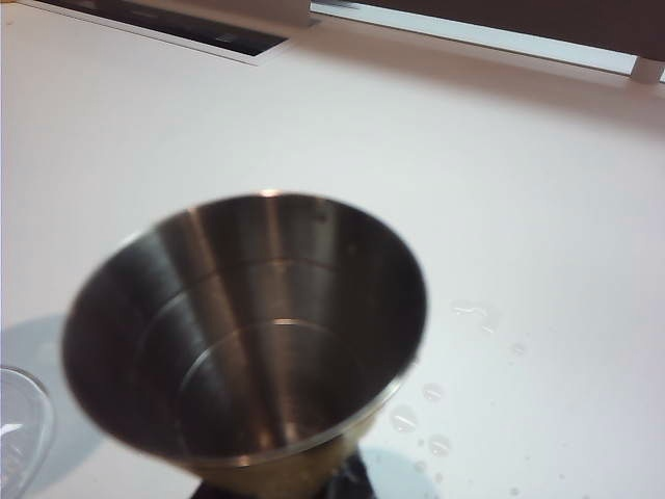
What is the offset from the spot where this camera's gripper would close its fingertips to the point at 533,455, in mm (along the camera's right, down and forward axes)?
(79, 37, 75)

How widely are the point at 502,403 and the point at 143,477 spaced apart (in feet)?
0.441

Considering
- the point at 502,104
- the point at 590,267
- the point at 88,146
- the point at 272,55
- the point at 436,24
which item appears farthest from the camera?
the point at 436,24

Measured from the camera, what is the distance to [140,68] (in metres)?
0.423

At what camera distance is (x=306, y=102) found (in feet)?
1.232

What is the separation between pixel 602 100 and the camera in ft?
1.250

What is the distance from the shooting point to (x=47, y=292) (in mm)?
227

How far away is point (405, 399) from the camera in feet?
0.612

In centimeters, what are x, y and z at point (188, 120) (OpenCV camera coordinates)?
(-11.1, -9.5, 35.3)

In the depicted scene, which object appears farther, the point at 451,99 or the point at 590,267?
the point at 451,99

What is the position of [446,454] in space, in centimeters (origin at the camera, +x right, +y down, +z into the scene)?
(3.9, 7.4, 17.1)

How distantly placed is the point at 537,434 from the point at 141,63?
429mm

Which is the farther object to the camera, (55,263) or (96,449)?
(55,263)

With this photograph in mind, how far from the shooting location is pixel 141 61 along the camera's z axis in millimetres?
433

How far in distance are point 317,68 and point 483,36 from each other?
0.600ft

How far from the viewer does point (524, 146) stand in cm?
32.8

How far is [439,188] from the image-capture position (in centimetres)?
29.1

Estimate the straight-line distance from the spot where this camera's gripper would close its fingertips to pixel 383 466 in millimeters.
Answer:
86

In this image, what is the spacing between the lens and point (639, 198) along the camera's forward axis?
11.21 inches

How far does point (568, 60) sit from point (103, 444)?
0.468 meters

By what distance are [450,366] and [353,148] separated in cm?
17.8

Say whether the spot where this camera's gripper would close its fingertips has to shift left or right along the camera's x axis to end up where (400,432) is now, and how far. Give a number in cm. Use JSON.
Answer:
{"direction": "right", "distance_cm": 3.2}

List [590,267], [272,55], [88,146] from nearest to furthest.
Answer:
1. [590,267]
2. [88,146]
3. [272,55]

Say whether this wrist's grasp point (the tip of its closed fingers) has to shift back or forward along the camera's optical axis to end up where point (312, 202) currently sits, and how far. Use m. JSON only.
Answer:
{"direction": "back", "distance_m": 0.035}

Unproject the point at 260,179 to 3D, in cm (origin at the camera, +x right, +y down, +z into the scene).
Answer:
(-4.9, -4.3, 29.8)

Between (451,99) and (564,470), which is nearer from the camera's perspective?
(564,470)

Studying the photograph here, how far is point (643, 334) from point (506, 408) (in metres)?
0.079
